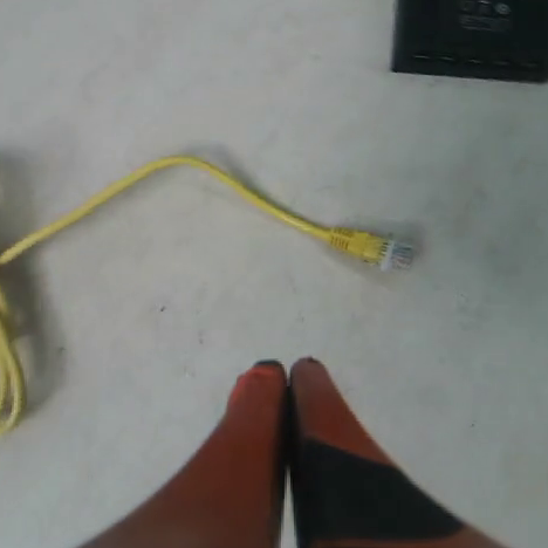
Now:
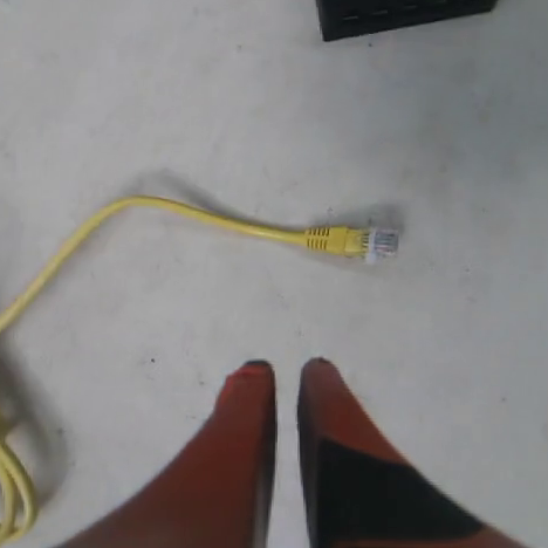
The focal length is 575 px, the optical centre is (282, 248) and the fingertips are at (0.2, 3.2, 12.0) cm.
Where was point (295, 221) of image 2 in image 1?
[324, 218]
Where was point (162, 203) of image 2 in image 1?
[210, 169]
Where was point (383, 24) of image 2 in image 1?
[447, 69]
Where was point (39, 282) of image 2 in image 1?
[79, 212]
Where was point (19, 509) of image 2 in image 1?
[6, 411]
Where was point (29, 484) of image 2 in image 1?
[23, 389]
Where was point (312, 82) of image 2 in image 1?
[371, 103]
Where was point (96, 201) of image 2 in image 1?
[151, 155]
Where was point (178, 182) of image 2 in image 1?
[229, 158]
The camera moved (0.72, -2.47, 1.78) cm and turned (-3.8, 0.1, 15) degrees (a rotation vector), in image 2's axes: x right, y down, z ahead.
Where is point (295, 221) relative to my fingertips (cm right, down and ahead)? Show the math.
Same point in image 1: (324, 218)
Lens distortion: small
Without the rotation = (324, 218) rotated by (3.8, -0.1, -15) degrees = (309, 170)
Parallax in y = 170 − 221 = -51 px
Pixels from centre = 170 − 248 = -78 px
Depth = (focal length × move down − pixels from centre × move ahead) / parallax = (575 × (-2.47) − (-78) × 1.78) / (-51) = (-1420.25 − (-138.84)) / (-51) = -1281.41 / (-51) = 25.1 cm
Right of the camera = (x − centre x) × depth / focal length = (295 − 282) × 25.1 / 575 = 0.6 cm
Down from the camera = (y − centre y) × depth / focal length = (221 − 248) × 25.1 / 575 = -1.2 cm
From the fingertips = (right, down, depth) − fingertips = (0.6, -1.2, 25.1) − (0.2, 3.2, 12.0) = (0.4, -4.4, 13.1) cm
Between the fingers? no
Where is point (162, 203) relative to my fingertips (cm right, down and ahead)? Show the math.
Same point in image 1: (210, 169)
Lens distortion: small
Without the rotation = (210, 169) rotated by (3.8, -0.1, -15) degrees = (185, 152)
Parallax in y = 152 − 203 = -51 px
Pixels from centre = 152 − 248 = -96 px
Depth = (focal length × move down − pixels from centre × move ahead) / parallax = (575 × (-2.47) − (-96) × 1.78) / (-51) = (-1420.25 − (-170.88)) / (-51) = -1249.37 / (-51) = 24.5 cm
Right of the camera = (x − centre x) × depth / focal length = (162 − 282) × 24.5 / 575 = -5.1 cm
Down from the camera = (y − centre y) × depth / focal length = (203 − 248) × 24.5 / 575 = -1.9 cm
From the fingertips = (right, down, depth) − fingertips = (-5.1, -1.9, 24.5) − (0.2, 3.2, 12.0) = (-5.3, -5.1, 12.5) cm
Between the fingers? no
